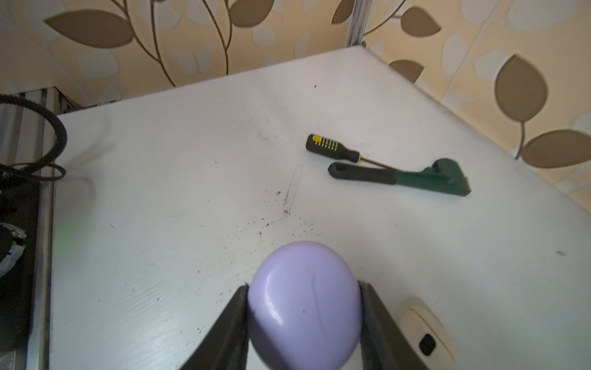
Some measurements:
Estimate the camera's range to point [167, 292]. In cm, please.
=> 22.8
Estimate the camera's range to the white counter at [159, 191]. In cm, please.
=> 29.3
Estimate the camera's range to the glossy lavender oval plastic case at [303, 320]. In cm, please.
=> 7.7
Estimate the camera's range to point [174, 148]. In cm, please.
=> 33.7
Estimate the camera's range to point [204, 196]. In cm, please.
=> 29.6
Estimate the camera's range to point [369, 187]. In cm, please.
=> 33.3
